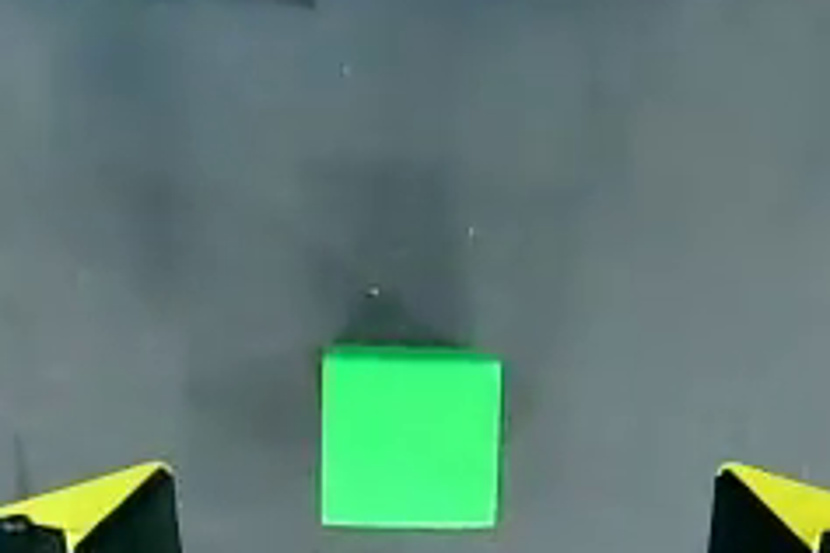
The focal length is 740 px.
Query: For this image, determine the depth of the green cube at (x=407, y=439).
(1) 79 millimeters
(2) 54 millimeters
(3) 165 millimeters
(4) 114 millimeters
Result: (4)
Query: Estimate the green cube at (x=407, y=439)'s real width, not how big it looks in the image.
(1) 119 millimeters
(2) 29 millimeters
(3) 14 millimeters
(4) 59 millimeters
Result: (2)
